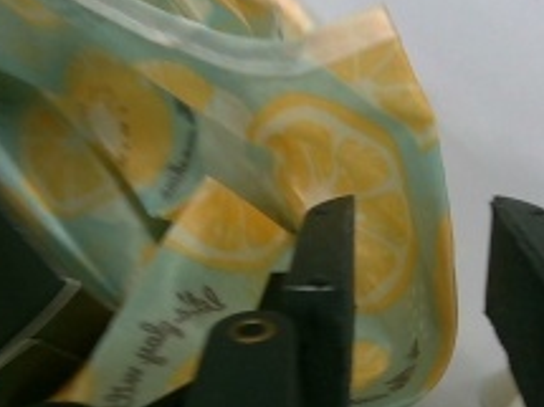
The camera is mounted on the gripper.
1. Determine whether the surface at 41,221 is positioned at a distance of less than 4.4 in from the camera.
No.
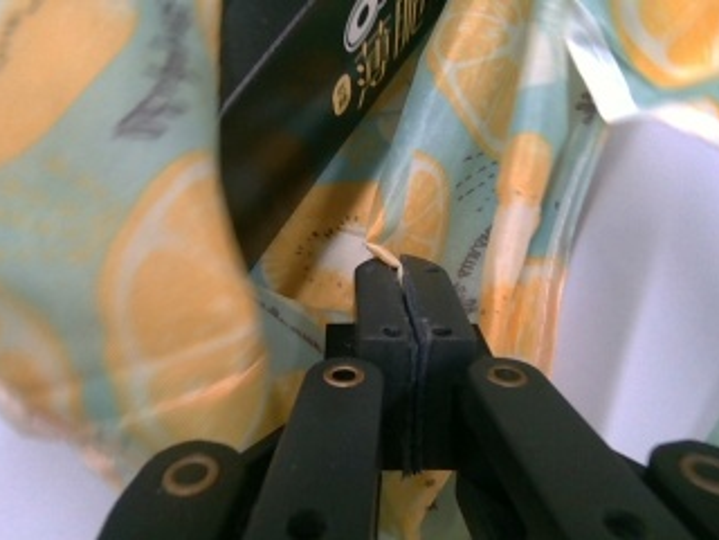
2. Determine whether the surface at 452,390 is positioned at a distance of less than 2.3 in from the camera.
No.
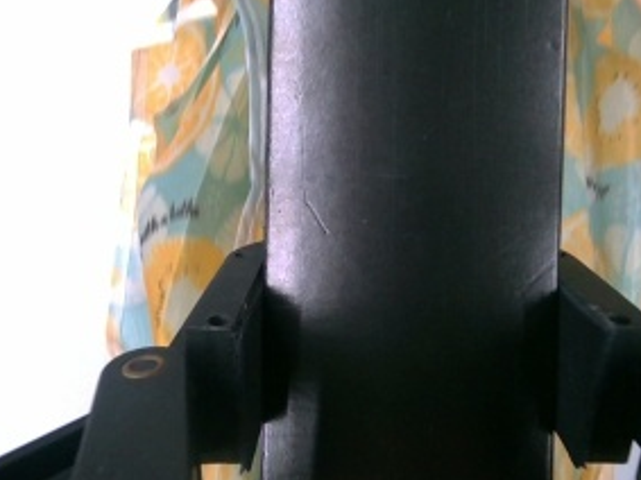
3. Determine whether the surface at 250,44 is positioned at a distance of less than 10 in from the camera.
Yes.
